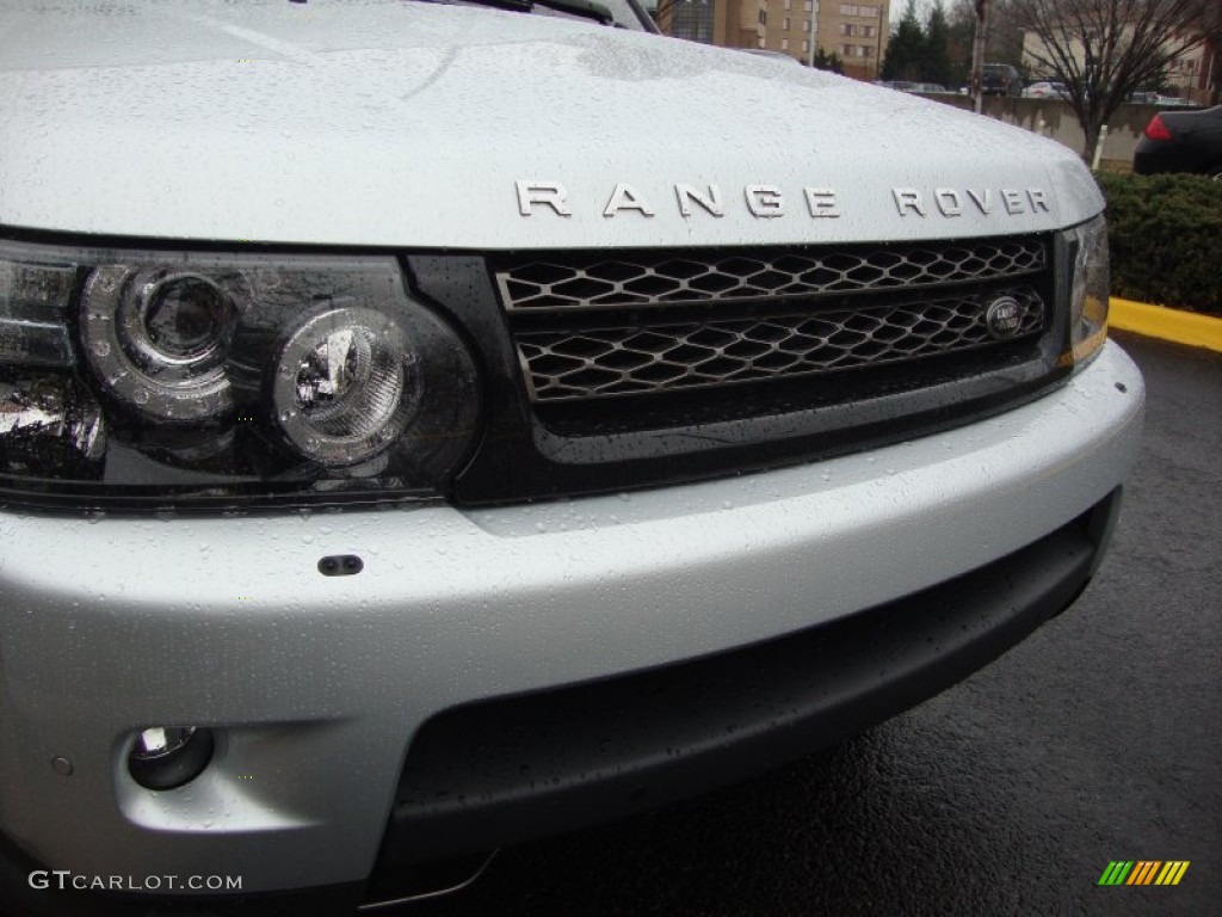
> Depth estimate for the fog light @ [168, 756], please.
It's about 162.5 centimeters away.
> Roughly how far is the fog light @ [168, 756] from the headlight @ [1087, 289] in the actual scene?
Straight line: 140.6 centimeters.
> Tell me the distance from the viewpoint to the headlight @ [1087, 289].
Its depth is about 233.0 centimeters.
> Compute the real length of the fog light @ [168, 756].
Around 8.7 centimeters long.
